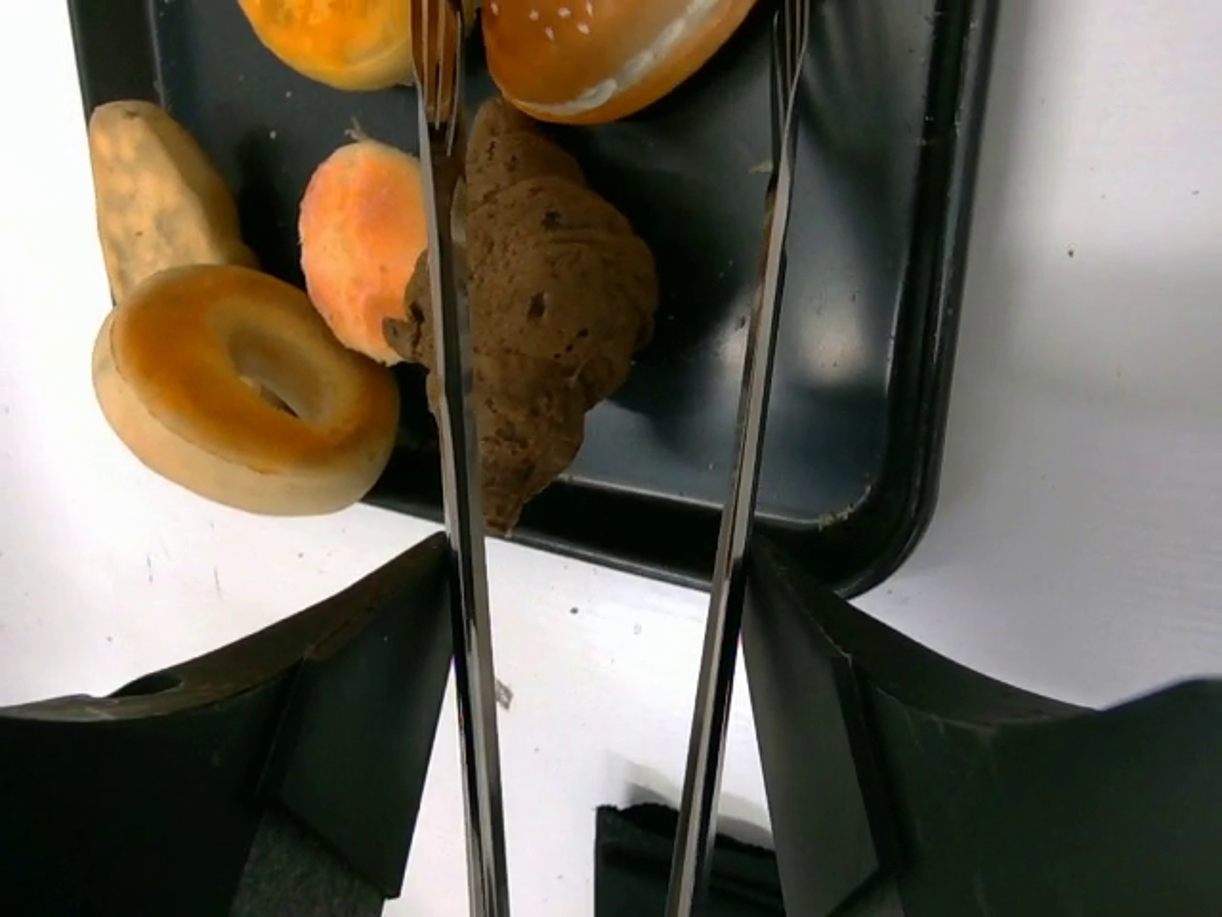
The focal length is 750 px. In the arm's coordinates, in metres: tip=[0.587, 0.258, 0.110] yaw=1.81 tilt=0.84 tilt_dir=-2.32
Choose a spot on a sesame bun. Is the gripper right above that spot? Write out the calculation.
Sesame bun: pixel (602, 48)
Where the gripper would land: (754, 471)
Gap right in the picture ~ -0.024 m
Gap up in the picture ~ 0.106 m
Picture right, in the arm's axes = (cos(yaw), sin(yaw)) = (cos(1.81), sin(1.81)) = (-0.237, 0.972)
Picture up, in the arm's axes = (-sin(yaw), cos(yaw)) = (-0.972, -0.237)
Move = gap right * picture right + gap up * picture up = -0.024 * (-0.237, 0.972) + 0.106 * (-0.972, -0.237) = (-0.097, -0.048) m
Goal = tip + move = (0.587, 0.258) + (-0.097, -0.048) = (0.490, 0.210) m
Distance to move = sqrt((-0.097)**2 + (-0.048)**2) = 0.108 m
Lined up (within 0.02 m)? 0.108 >= 0.02, so no
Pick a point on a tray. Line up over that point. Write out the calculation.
Tray: pixel (860, 287)
Where the gripper would land: (754, 471)
Gap right in the picture ~ 0.028 m
Gap up in the picture ~ 0.052 m
Picture right, in the arm's axes = (cos(yaw), sin(yaw)) = (cos(1.81), sin(1.81)) = (-0.237, 0.972)
Picture up, in the arm's axes = (-sin(yaw), cos(yaw)) = (-0.972, -0.237)
Move = gap right * picture right + gap up * picture up = 0.028 * (-0.237, 0.972) + 0.052 * (-0.972, -0.237) = (-0.057, 0.015) m
Goal = tip + move = (0.587, 0.258) + (-0.057, 0.015) = (0.530, 0.273) m
Distance to move = sqrt((-0.057)**2 + 0.015**2) = 0.059 m
Lined up before the move (within 0.02 m)? 0.059 >= 0.02, so no
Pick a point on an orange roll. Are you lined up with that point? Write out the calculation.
Orange roll: pixel (363, 220)
Where the gripper would land: (754, 471)
Gap right in the picture ~ -0.110 m
Gap up in the picture ~ 0.072 m
Picture right, in the arm's axes = (cos(yaw), sin(yaw)) = (cos(1.81), sin(1.81)) = (-0.237, 0.972)
Picture up, in the arm's axes = (-sin(yaw), cos(yaw)) = (-0.972, -0.237)
Move = gap right * picture right + gap up * picture up = -0.110 * (-0.237, 0.972) + 0.072 * (-0.972, -0.237) = (-0.044, -0.124) m
Goal = tip + move = (0.587, 0.258) + (-0.044, -0.124) = (0.543, 0.134) m
Distance to move = sqrt((-0.044)**2 + (-0.124)**2) = 0.132 m
Lined up (within 0.02 m)? 0.132 >= 0.02, so no
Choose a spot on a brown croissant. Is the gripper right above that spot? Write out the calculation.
Brown croissant: pixel (545, 306)
Where the gripper would land: (754, 471)
Gap right in the picture ~ -0.033 m
Gap up in the picture ~ 0.047 m
Picture right, in the arm's axes = (cos(yaw), sin(yaw)) = (cos(1.81), sin(1.81)) = (-0.237, 0.972)
Picture up, in the arm's axes = (-sin(yaw), cos(yaw)) = (-0.972, -0.237)
Move = gap right * picture right + gap up * picture up = -0.033 * (-0.237, 0.972) + 0.047 * (-0.972, -0.237) = (-0.038, -0.043) m
Goal = tip + move = (0.587, 0.258) + (-0.038, -0.043) = (0.549, 0.215) m
Distance to move = sqrt((-0.038)**2 + (-0.043)**2) = 0.057 m
Lined up (within 0.02 m)? 0.057 >= 0.02, so no
